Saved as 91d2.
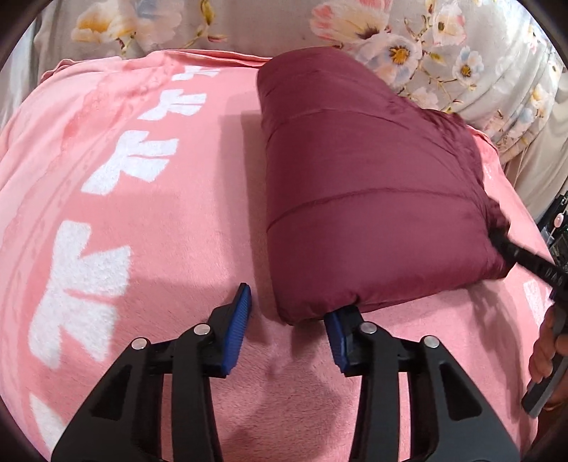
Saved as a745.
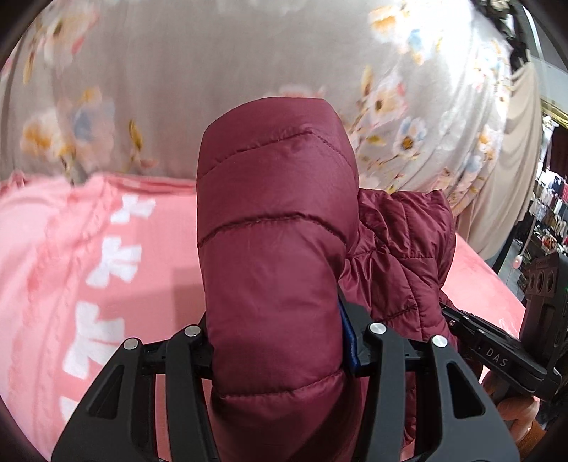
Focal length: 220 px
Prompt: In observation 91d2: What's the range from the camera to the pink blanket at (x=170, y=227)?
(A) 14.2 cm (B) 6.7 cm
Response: A

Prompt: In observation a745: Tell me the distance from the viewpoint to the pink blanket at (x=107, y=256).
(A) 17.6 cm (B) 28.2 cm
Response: B

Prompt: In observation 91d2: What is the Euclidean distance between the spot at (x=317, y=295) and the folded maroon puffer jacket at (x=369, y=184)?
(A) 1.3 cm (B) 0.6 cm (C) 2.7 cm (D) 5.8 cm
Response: D

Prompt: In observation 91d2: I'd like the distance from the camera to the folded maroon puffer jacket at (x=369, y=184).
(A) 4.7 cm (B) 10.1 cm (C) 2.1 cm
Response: B

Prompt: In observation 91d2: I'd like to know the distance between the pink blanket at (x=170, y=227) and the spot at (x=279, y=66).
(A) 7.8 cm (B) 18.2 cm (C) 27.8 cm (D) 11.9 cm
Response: B

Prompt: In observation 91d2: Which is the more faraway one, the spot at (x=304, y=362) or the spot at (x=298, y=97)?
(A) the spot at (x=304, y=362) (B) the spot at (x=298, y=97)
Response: B

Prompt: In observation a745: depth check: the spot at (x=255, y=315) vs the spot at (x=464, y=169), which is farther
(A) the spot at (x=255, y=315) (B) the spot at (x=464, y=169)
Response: B

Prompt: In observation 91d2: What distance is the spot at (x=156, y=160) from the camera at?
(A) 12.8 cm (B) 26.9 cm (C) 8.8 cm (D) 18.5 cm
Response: D

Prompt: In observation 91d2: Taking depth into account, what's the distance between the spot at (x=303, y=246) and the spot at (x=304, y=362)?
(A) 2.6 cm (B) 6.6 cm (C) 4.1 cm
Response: B

